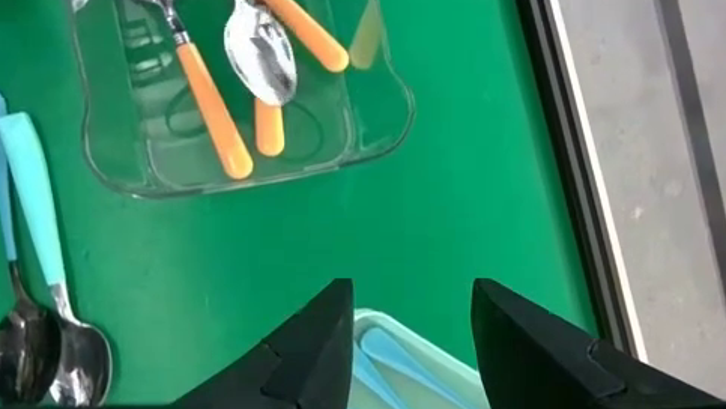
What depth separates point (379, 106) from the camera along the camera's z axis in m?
0.381

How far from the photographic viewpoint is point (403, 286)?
373mm

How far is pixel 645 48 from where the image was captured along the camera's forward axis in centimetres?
147.5

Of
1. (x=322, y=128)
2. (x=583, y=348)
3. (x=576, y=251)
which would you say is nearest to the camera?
(x=583, y=348)

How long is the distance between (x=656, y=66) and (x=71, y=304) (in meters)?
1.664

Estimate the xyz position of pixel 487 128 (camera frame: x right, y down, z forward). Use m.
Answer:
(0.102, -0.062, 0.400)

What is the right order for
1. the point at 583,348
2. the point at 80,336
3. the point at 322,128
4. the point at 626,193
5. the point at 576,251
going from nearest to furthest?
the point at 583,348 → the point at 80,336 → the point at 322,128 → the point at 576,251 → the point at 626,193

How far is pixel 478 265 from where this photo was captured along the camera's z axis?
388 mm

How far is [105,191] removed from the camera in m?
0.332

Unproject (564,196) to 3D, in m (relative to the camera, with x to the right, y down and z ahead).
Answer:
(0.171, -0.007, 0.411)

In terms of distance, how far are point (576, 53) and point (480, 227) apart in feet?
4.056

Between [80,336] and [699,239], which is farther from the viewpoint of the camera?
[699,239]

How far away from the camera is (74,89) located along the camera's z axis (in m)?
0.334

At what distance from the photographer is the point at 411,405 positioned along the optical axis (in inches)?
14.29

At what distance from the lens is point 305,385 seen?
0.200 ft

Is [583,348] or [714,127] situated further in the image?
[714,127]

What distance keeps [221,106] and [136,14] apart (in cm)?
8.8

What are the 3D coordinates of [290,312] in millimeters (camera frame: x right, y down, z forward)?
(-52, 77, 353)

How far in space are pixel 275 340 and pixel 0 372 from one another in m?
0.304

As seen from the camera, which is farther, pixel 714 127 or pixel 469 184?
pixel 714 127

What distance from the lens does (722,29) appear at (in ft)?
5.090

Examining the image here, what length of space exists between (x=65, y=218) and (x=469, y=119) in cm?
30.1

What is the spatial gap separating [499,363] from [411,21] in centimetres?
35.0
